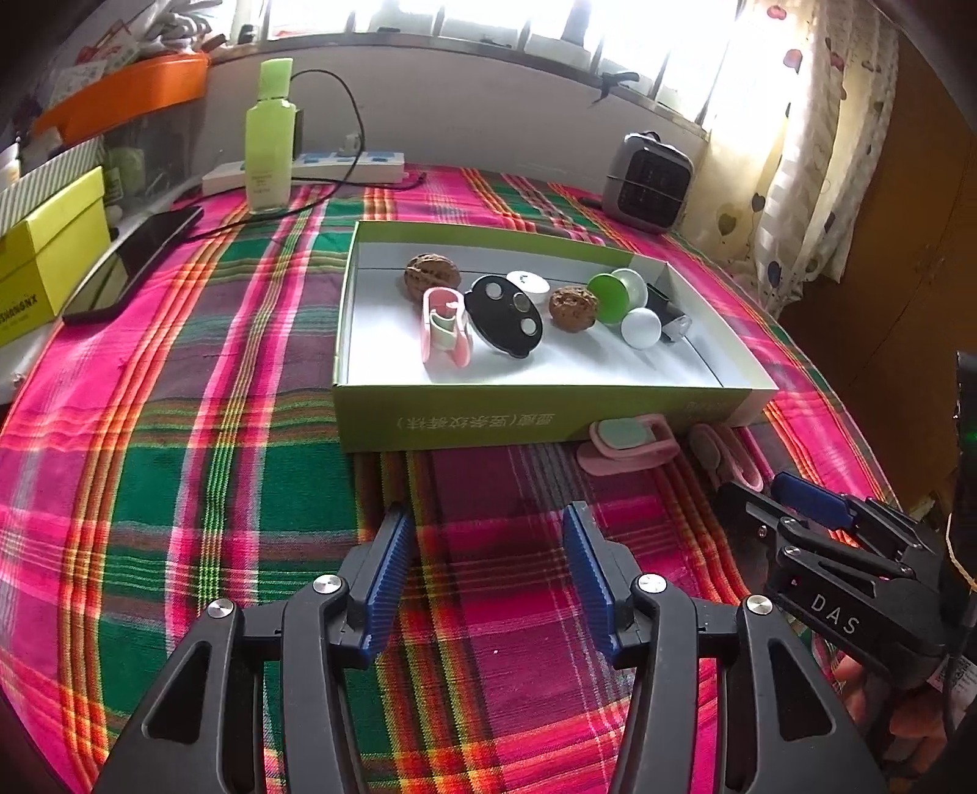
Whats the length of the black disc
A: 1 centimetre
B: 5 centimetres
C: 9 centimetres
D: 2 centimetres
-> B
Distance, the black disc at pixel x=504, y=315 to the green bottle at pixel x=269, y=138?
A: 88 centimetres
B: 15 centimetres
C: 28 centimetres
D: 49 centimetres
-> C
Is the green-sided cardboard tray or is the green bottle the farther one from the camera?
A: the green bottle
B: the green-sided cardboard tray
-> A
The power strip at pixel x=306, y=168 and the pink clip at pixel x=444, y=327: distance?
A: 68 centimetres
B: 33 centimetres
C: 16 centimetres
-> B
